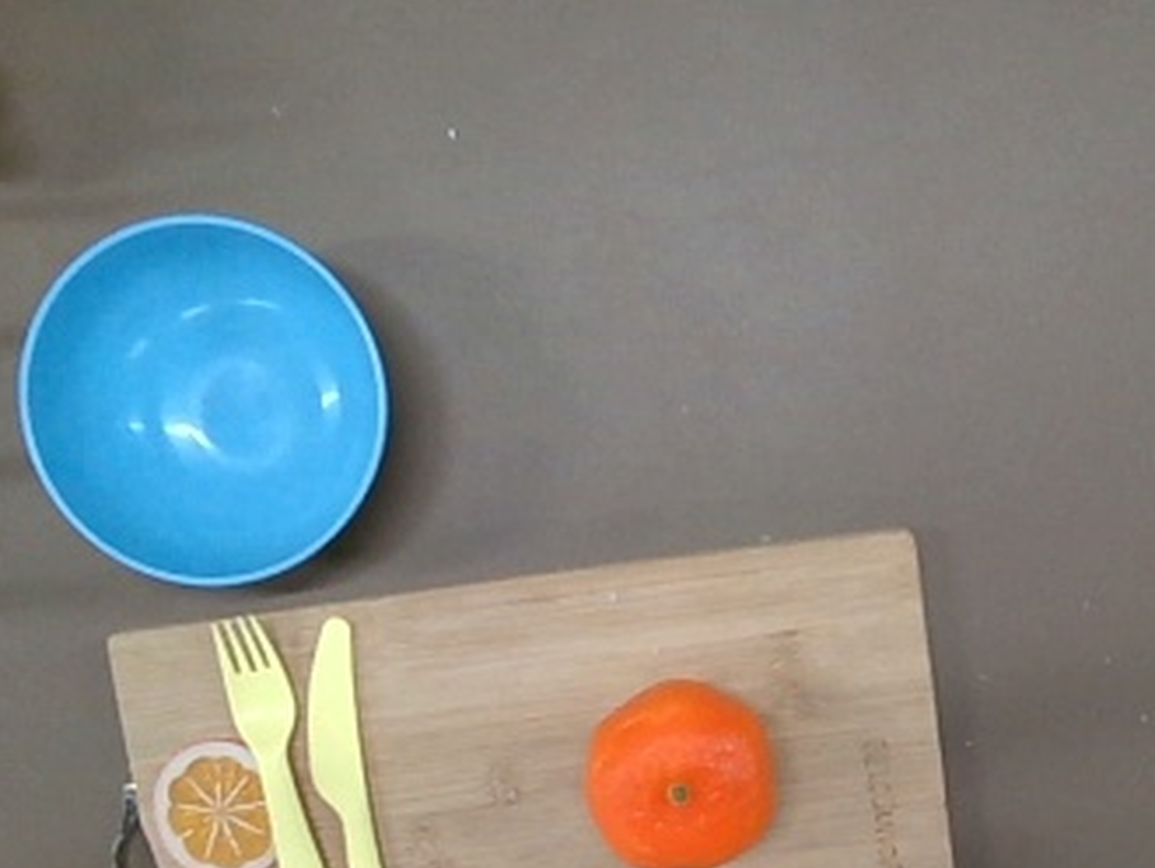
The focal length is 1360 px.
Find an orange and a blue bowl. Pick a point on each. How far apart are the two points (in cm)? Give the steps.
Orange: at (684, 792), depth ≈ 49.5 cm
Blue bowl: at (201, 372), depth ≈ 52.9 cm
Difference across the image ≈ 24.9 cm
Depth difference = 52.9 - 49.5 = 3.4 cm
Straight-line distance = √(difference across the image² + depth difference²) = √(24.9² + 3.4²) = 25.1 cm
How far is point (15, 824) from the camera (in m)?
0.565
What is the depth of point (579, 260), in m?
0.541
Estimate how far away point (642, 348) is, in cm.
54.5
